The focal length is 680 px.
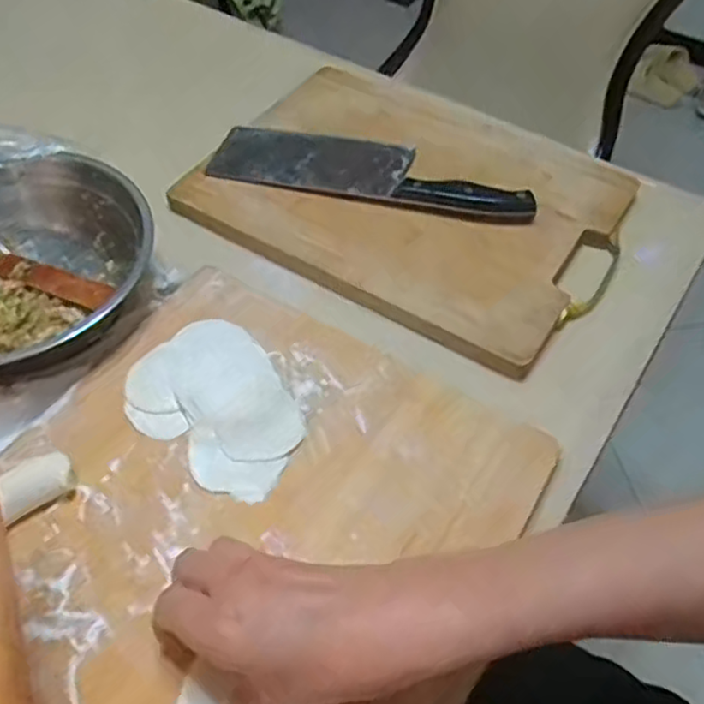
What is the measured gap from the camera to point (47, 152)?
21.76 inches

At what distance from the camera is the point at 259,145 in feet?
2.100

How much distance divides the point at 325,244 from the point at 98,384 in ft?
0.687

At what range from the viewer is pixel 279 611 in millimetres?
311

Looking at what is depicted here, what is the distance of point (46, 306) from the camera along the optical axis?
20.08 inches

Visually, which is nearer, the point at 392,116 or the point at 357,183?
the point at 357,183

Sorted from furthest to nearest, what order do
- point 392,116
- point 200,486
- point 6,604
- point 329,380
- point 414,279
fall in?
point 392,116 > point 414,279 > point 329,380 > point 200,486 > point 6,604

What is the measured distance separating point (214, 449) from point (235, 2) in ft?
3.671

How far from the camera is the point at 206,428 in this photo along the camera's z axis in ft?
1.488

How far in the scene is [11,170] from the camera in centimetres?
53.5

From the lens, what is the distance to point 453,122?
668mm

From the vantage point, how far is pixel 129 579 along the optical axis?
1.328ft

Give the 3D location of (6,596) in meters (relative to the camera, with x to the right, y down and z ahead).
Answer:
(-0.149, 0.106, 0.299)

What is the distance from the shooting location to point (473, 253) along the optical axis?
56.0cm

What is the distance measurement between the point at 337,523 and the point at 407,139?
0.391 meters

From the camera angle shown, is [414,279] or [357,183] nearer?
[414,279]

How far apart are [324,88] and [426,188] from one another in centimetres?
20.5

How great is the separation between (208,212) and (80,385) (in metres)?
0.191

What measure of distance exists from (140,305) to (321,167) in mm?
207

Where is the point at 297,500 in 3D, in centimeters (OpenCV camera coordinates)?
(-3.4, 9.4, 43.5)

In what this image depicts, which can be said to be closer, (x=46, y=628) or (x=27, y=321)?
(x=46, y=628)

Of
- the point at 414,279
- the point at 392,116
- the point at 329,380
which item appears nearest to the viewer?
the point at 329,380

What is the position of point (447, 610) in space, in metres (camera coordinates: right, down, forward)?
(0.042, 0.114, 0.302)
